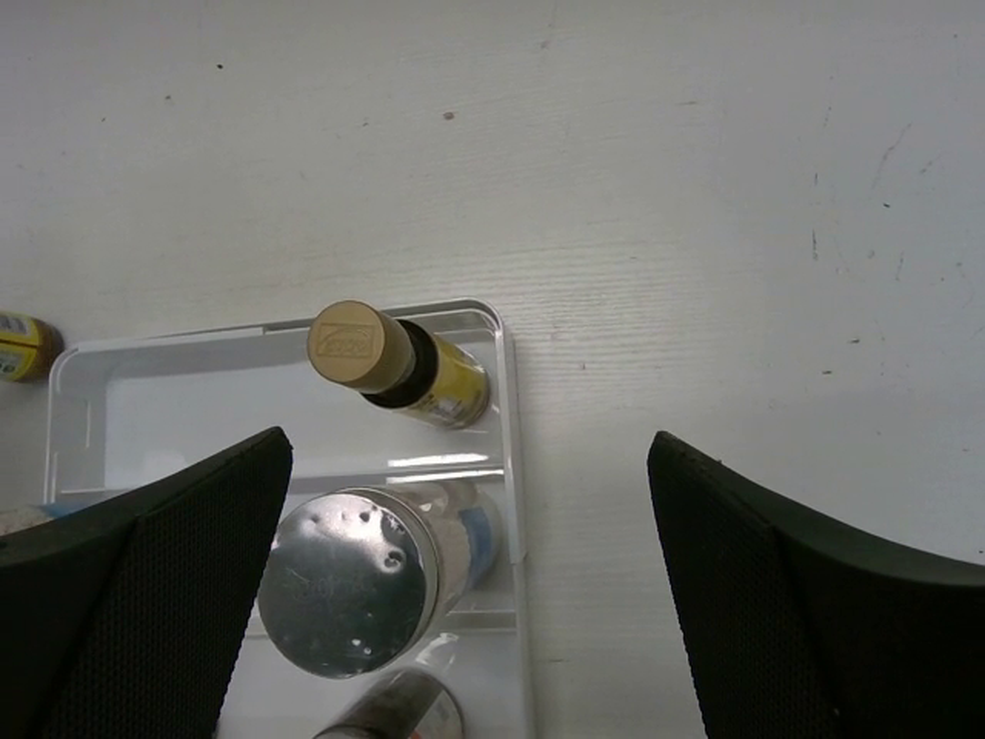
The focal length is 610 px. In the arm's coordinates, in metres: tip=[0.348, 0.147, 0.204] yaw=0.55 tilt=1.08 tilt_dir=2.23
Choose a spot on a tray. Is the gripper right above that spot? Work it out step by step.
Tray: pixel (145, 407)
Spot straight below the gripper: (551, 469)
Gap right in the image ~ -0.255 m
Gap up in the image ~ 0.038 m
Image right, in the arm's axes = (cos(yaw), sin(yaw)) = (cos(0.55), sin(0.55)) = (0.853, 0.523)
Image up, in the arm's axes = (-sin(yaw), cos(yaw)) = (-0.523, 0.853)
Move = gap right * image right + gap up * image up = -0.255 * (0.853, 0.523) + 0.038 * (-0.523, 0.853) = (-0.237, -0.101) m
New position = tip + move = (0.348, 0.147) + (-0.237, -0.101) = (0.111, 0.046) m
Length of the move = sqrt((-0.237)**2 + (-0.101)**2) = 0.258 m
Lined up (within 0.02 m)? 0.258 >= 0.02, so no
